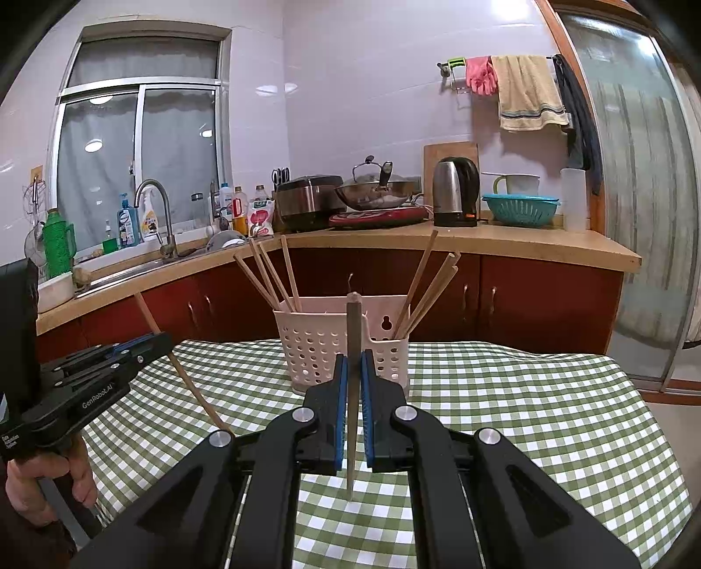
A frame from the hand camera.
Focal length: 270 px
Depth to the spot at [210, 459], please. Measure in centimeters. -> 5.3 cm
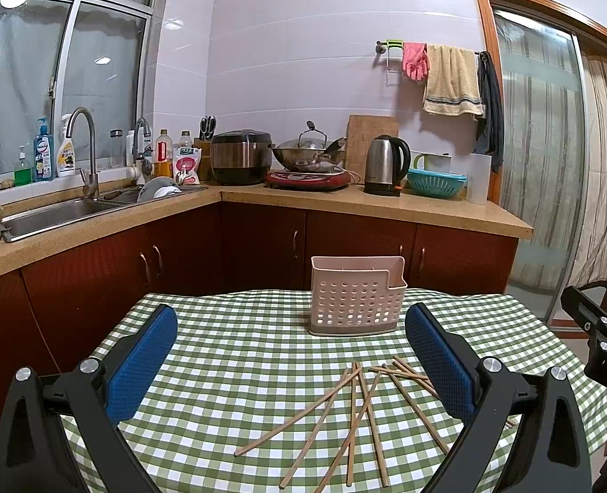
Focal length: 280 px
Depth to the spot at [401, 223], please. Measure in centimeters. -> 82.4 cm
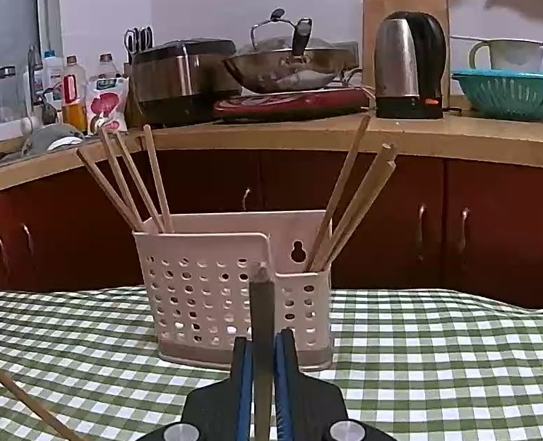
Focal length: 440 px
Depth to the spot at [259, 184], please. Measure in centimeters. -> 86.1 cm
